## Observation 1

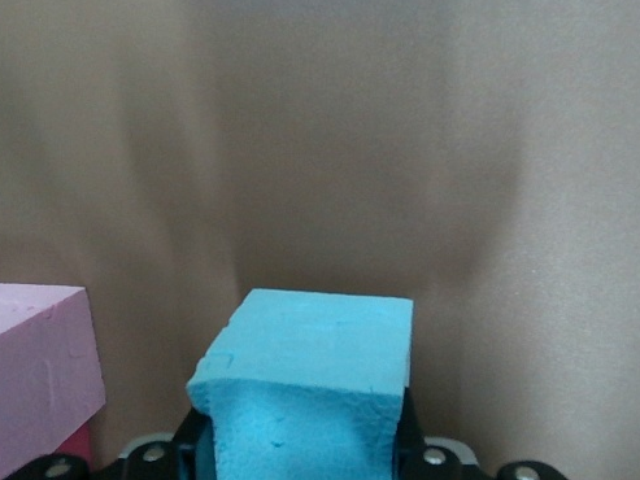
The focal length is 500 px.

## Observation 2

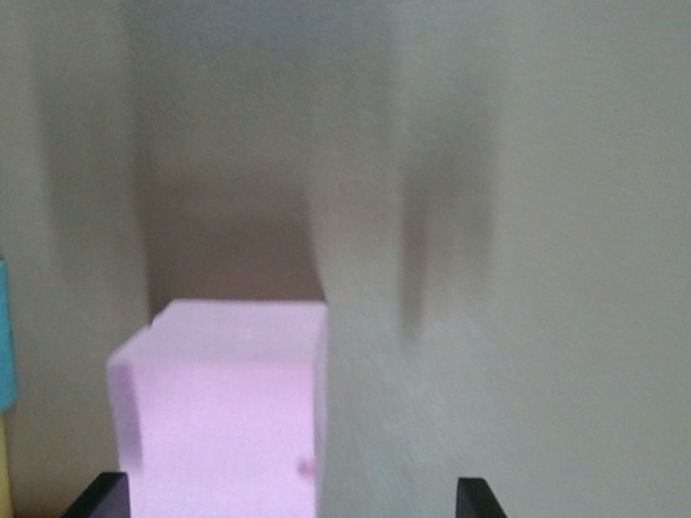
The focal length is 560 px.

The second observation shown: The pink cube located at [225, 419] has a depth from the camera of 0.15 m.
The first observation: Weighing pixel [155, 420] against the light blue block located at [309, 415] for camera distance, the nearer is the light blue block located at [309, 415].
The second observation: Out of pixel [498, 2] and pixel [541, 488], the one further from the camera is pixel [541, 488].
